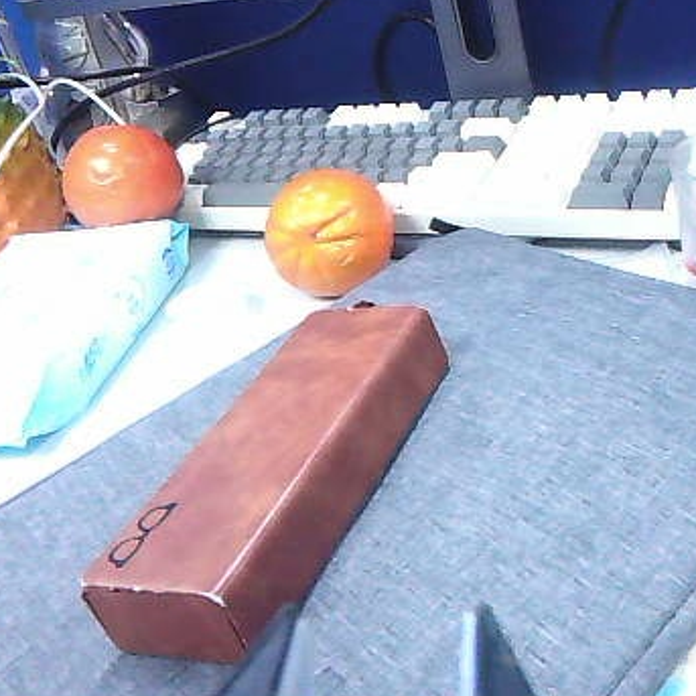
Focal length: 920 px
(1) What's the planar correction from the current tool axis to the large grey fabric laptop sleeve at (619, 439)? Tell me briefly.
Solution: The gripper should go 6.0 centimetres right and 15.5 centimetres down.
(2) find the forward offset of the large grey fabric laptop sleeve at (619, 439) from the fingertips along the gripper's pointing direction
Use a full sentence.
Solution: Along where the gripper points, the separation between its tips and the large grey fabric laptop sleeve at (619, 439) is 19.9 centimetres.
